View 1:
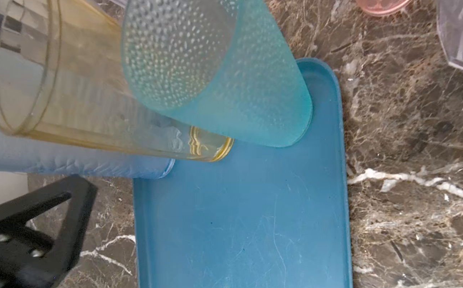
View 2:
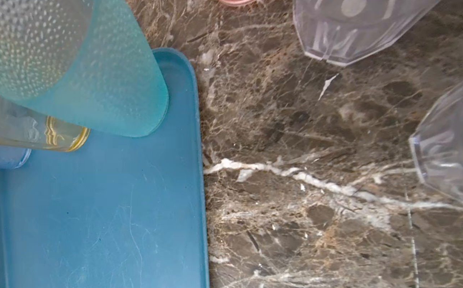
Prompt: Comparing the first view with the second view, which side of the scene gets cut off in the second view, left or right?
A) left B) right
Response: A) left

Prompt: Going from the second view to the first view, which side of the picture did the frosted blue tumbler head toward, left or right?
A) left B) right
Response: B) right

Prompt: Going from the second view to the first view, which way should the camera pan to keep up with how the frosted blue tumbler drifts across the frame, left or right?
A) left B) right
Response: B) right

